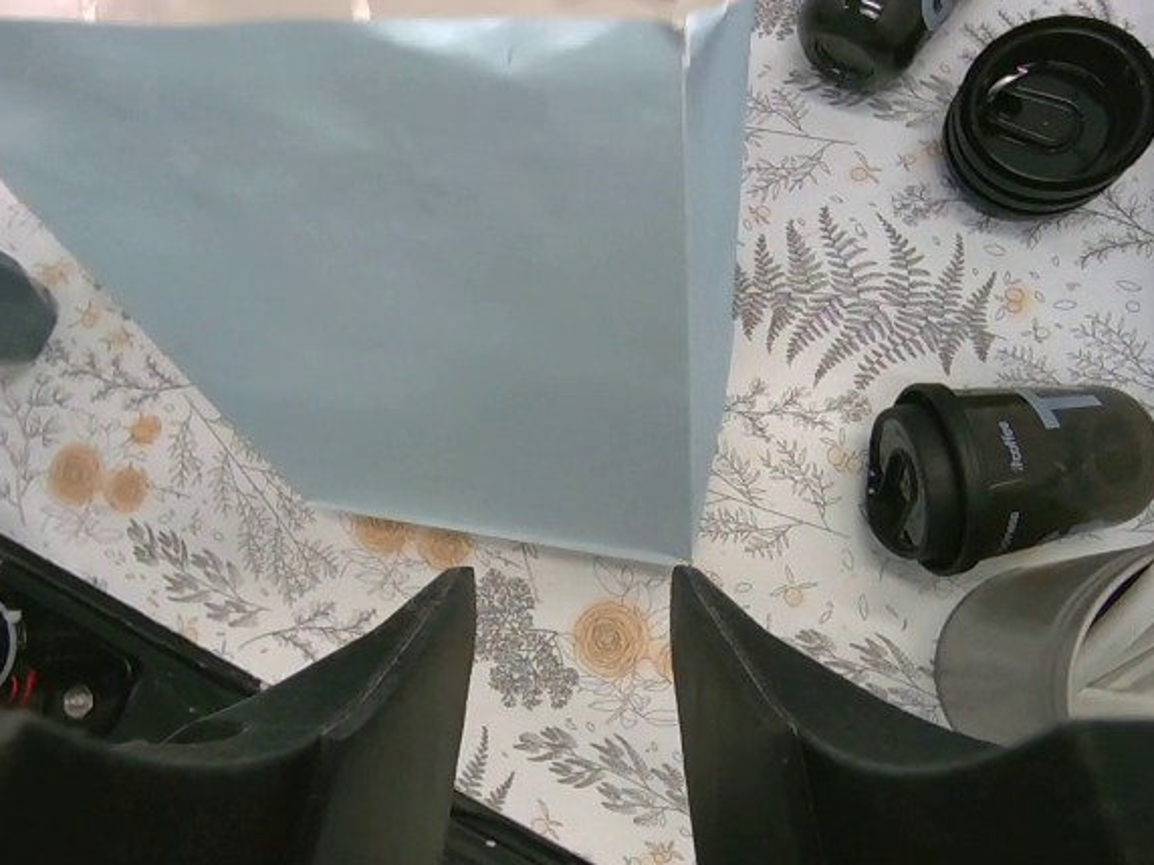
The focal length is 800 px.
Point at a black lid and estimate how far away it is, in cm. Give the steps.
Pixel: (1058, 105)
Edges: (984, 50), (1114, 180)
Apparent size = sqrt((1114 - 984)^2 + (180 - 50)^2) = 184 px
Physical size: about 8.9 cm
Depth = focal length * physical size / apparent size = 800 * 8.9 / 184 = 38.7 cm
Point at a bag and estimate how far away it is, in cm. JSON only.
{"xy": [426, 236], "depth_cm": 21.6}
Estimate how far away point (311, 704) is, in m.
0.084
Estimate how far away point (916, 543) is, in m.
0.356
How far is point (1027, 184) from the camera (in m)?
0.376
